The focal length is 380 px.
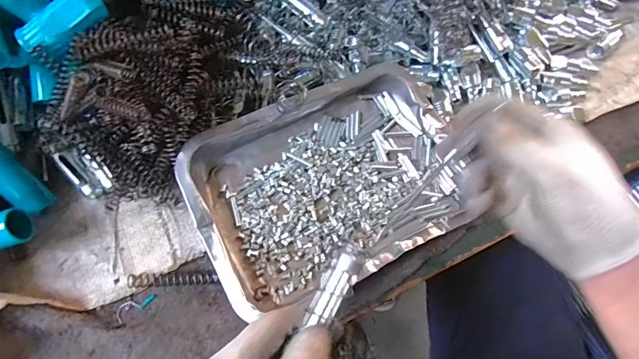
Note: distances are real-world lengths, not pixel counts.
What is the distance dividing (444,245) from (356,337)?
573 mm

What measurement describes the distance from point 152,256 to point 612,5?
62.1 centimetres

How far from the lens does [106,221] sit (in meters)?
0.356

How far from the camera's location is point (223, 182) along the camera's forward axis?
36.1cm

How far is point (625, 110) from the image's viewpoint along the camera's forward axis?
0.432m

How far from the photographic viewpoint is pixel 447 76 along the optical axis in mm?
425

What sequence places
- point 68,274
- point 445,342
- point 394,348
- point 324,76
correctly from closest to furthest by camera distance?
point 68,274
point 324,76
point 445,342
point 394,348

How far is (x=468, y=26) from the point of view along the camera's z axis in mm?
423

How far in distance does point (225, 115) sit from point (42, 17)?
161 millimetres

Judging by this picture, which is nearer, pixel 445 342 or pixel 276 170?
pixel 276 170

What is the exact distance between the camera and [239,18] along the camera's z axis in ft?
1.199

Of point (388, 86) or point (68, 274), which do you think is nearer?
point (68, 274)

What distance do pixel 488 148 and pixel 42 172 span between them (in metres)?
0.394

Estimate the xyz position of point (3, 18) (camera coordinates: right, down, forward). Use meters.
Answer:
(-0.262, -0.134, 0.314)

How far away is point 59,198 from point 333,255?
10.43 inches

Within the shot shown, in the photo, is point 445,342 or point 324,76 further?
point 445,342

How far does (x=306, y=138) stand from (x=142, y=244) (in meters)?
0.185

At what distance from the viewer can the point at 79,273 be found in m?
0.335

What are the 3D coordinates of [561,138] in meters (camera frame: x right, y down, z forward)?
(0.158, -0.027, 0.248)

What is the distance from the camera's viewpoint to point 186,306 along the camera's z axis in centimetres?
32.6

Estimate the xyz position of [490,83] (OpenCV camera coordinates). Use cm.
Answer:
(18.7, -10.5, 41.5)

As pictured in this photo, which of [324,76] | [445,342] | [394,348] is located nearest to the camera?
[324,76]

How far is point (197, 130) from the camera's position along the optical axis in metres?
0.351
